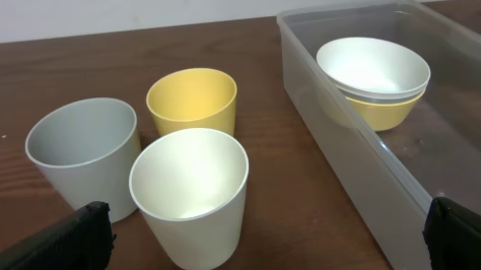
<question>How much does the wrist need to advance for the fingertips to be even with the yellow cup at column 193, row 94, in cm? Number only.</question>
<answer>21.5</answer>
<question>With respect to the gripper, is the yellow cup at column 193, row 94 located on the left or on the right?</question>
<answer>left</answer>
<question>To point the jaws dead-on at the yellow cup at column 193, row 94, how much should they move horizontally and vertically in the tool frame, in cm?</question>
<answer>left 6.6 / down 6.2</answer>
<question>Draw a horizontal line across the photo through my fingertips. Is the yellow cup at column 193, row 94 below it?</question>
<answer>no</answer>
